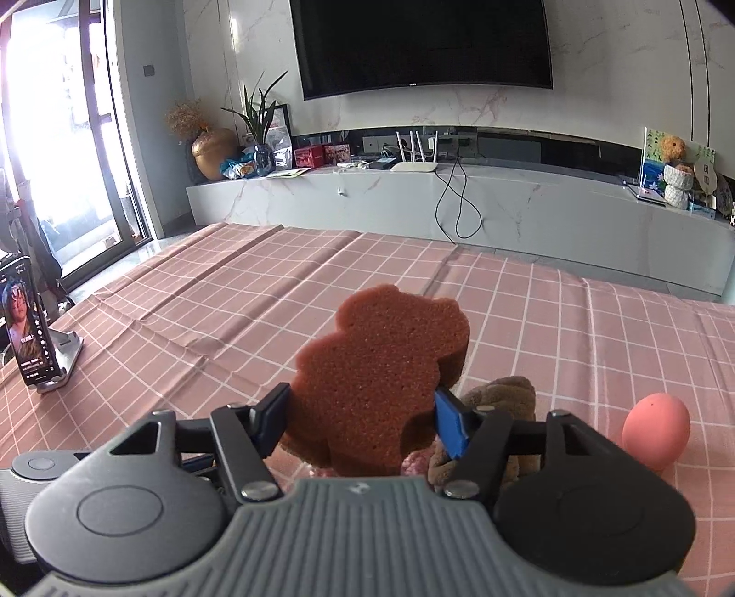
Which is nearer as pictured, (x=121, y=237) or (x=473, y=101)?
(x=473, y=101)

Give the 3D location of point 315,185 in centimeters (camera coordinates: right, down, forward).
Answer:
(-23.2, -60.9, 161.4)

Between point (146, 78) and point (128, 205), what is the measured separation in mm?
1029

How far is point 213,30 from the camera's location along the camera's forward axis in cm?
157.8

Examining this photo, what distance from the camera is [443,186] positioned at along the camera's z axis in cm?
130.1

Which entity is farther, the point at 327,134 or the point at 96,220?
the point at 96,220

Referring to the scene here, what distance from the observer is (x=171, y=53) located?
1758mm

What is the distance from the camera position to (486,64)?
1047 millimetres

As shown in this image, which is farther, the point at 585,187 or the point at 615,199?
the point at 585,187

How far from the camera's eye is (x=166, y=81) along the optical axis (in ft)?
6.058

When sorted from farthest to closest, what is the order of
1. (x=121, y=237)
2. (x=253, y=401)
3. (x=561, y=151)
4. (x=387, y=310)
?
(x=121, y=237) → (x=561, y=151) → (x=253, y=401) → (x=387, y=310)

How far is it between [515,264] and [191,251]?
574 millimetres

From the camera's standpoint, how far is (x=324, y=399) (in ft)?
0.456

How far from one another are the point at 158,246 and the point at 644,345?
103.98 inches

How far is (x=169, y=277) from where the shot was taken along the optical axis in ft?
1.732

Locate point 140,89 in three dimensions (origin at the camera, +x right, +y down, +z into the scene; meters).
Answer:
(-1.616, -1.601, 1.721)

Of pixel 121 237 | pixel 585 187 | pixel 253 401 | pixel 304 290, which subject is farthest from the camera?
pixel 121 237

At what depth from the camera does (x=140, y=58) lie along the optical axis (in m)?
1.593

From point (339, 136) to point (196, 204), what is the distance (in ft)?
4.085

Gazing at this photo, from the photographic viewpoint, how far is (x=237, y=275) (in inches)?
19.21

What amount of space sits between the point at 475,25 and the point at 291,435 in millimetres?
1511

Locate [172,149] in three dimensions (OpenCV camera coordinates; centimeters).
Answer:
(-145.1, -122.5, 213.2)

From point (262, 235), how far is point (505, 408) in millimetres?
544
